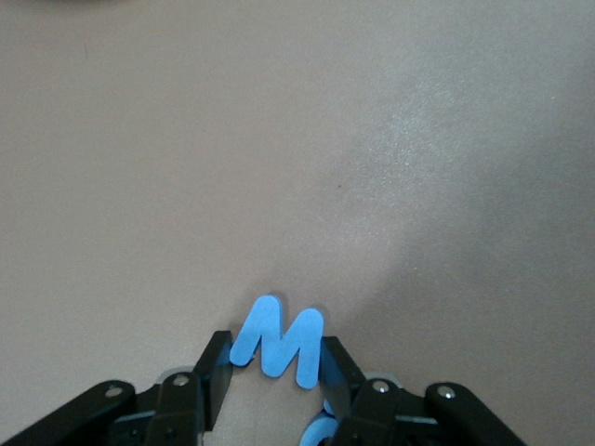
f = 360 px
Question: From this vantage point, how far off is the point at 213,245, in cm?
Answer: 16.8 cm

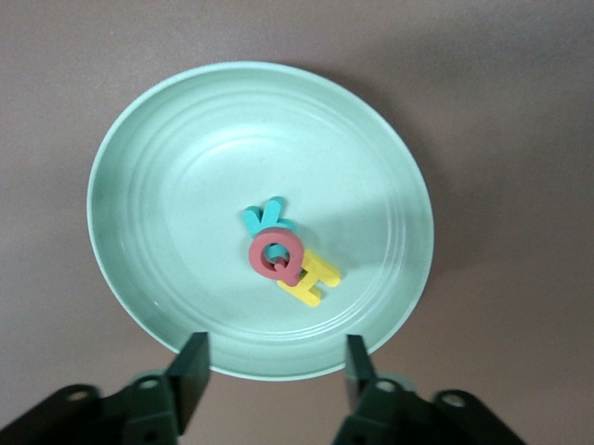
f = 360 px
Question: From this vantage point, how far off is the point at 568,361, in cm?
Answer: 25.0 cm

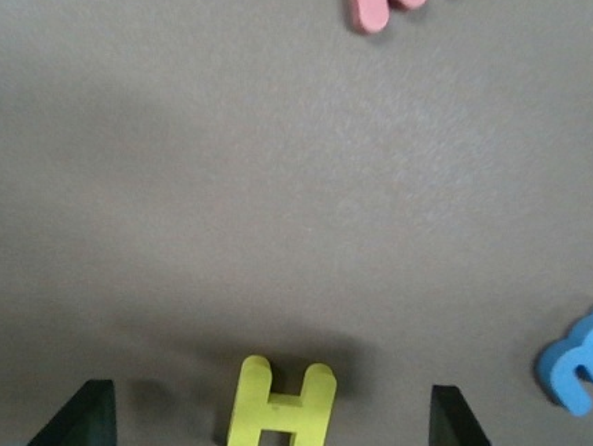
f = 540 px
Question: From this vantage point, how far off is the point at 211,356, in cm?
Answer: 16.2 cm

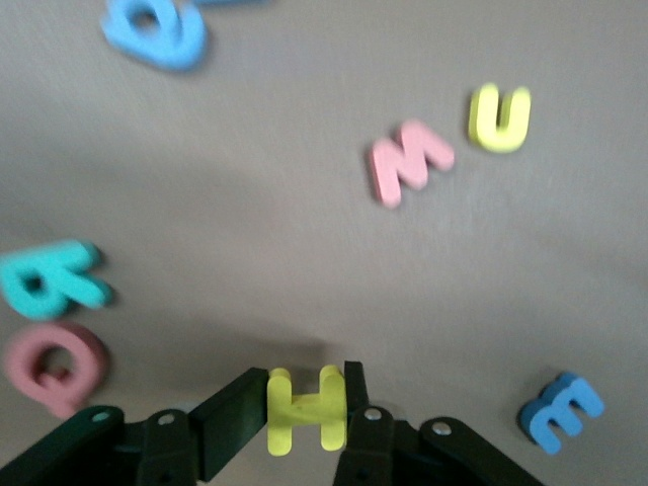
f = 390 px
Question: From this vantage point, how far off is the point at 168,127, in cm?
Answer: 15.4 cm

